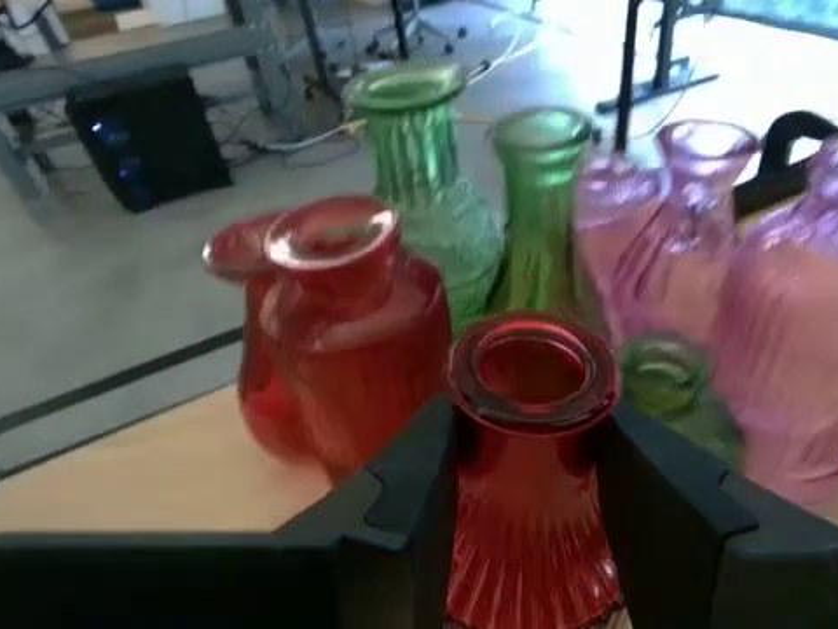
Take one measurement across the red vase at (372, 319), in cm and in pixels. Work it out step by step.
Actual size ~ 5.2 cm
Edges: (278, 359), (443, 291)
Size in the image = sqrt((443 - 278)**2 + (359 - 291)**2) = 178 px
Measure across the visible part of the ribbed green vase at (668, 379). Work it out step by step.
Actual size ~ 4.1 cm
Edges: (624, 352), (731, 417)
Size in the image = sqrt((731 - 624)**2 + (417 - 352)**2) = 125 px
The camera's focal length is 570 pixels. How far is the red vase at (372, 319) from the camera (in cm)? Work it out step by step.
Depth = focal length * actual size / size in the image = 570 * 5.2 / 178 = 16.7 cm
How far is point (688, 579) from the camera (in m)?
0.07
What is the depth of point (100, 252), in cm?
213.4
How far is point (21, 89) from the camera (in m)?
2.21
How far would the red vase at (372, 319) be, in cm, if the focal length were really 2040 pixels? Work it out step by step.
Depth = focal length * actual size / size in the image = 2040 * 5.2 / 178 = 59.6 cm
